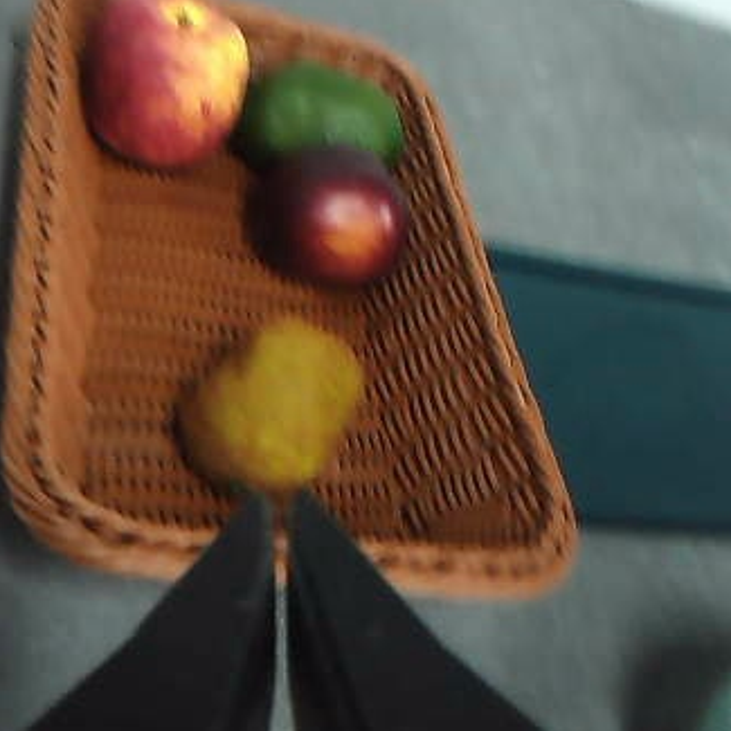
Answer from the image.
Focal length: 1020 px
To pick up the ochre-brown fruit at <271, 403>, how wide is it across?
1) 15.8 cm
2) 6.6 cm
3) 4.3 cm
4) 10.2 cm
2) 6.6 cm
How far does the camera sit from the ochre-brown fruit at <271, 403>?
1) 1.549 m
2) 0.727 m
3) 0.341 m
3) 0.341 m
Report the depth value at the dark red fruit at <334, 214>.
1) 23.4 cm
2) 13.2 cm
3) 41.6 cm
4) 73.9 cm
3) 41.6 cm
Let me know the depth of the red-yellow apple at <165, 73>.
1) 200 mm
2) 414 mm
2) 414 mm
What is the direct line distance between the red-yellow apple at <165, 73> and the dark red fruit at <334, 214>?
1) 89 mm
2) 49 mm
1) 89 mm
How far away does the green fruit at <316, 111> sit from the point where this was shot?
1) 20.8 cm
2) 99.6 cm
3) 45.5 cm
3) 45.5 cm
